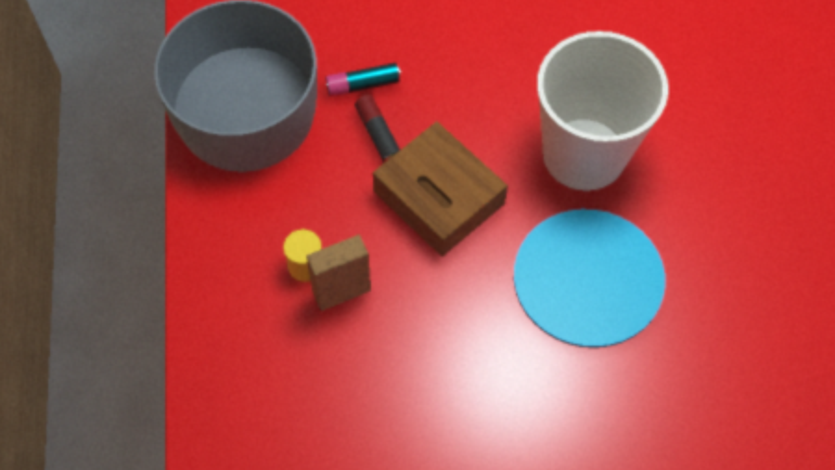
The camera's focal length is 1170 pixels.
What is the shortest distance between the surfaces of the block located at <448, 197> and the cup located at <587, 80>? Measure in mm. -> 35
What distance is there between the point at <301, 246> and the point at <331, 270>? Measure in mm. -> 44
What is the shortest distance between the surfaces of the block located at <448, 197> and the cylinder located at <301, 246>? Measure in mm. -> 58
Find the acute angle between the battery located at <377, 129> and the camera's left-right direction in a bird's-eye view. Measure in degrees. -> 66
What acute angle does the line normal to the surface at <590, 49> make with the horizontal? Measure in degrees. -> 9
